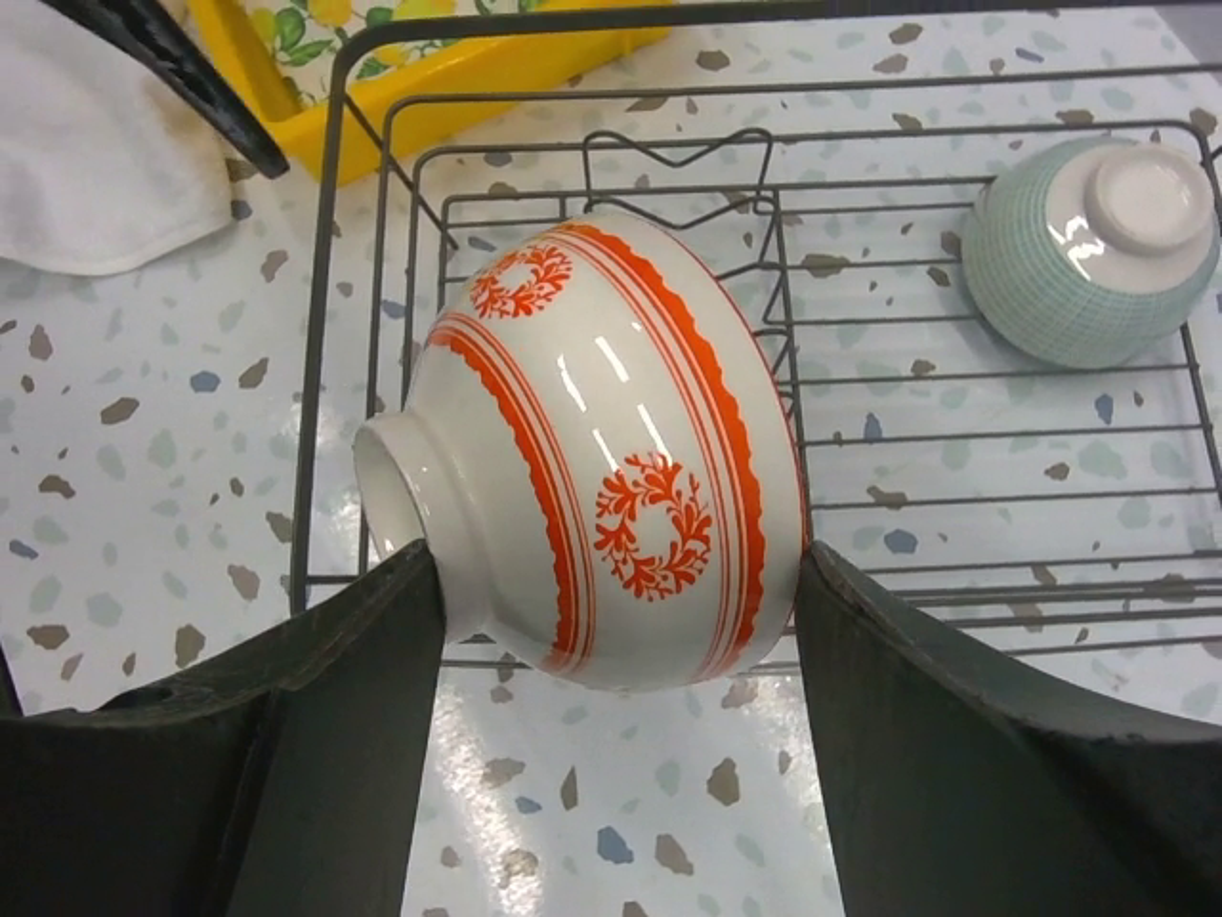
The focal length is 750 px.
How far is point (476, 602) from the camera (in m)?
0.144
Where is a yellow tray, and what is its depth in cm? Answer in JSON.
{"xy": [516, 62], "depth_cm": 37.9}
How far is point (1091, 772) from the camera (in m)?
0.053
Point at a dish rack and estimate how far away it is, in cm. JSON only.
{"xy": [1037, 505], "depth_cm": 36.1}
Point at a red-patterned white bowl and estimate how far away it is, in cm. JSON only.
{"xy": [587, 457], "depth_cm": 13.0}
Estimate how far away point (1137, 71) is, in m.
0.413
